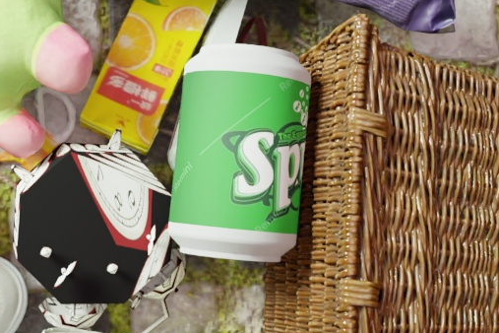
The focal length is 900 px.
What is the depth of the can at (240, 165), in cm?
61.8
